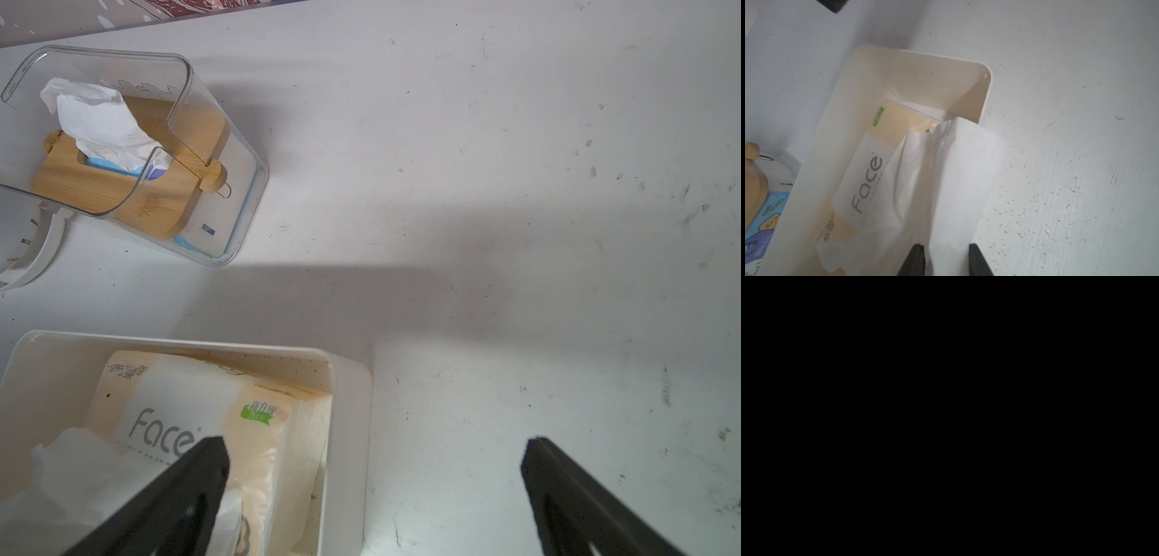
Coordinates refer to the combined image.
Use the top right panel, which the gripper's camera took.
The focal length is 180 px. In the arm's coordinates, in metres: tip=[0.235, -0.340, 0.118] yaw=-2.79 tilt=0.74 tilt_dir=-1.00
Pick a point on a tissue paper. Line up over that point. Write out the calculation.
Tissue paper: at (959, 175)
Going straight down, the gripper lands at: (946, 250)
Error right in the image ≈ 0.009 m
Error up in the image ≈ 0.036 m
Image right, in the arm's axes = (cos(yaw), sin(yaw)) = (cos(-2.79), sin(-2.79)) = (-0.939, -0.344)
Image up, in the arm's axes = (-sin(yaw), cos(yaw)) = (0.344, -0.939)
Move = error right × image right + error up × image up = 0.009 × (-0.939, -0.344) + 0.036 × (0.344, -0.939) = (0.004, -0.037) m
Target = tip + move = (0.235, -0.340) + (0.004, -0.037) = (0.239, -0.377) m
Length of the move = √(0.004² + (-0.037)²) = 0.037 m
Lined up already (within 0.02 m)? 0.037 ≥ 0.02, so no
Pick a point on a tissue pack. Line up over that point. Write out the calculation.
Tissue pack: at (867, 186)
Going straight down, the gripper lands at: (946, 250)
Error right in the image ≈ -0.074 m
Error up in the image ≈ 0.036 m
Image right, in the arm's axes = (cos(yaw), sin(yaw)) = (cos(-2.79), sin(-2.79)) = (-0.939, -0.344)
Image up, in the arm's axes = (-sin(yaw), cos(yaw)) = (0.344, -0.939)
Move = error right × image right + error up × image up = -0.074 × (-0.939, -0.344) + 0.036 × (0.344, -0.939) = (0.082, -0.008) m
Target = tip + move = (0.235, -0.340) + (0.082, -0.008) = (0.317, -0.348) m
Length of the move = √(0.082² + (-0.008)²) = 0.082 m
Lined up already (within 0.02 m)? 0.082 ≥ 0.02, so no
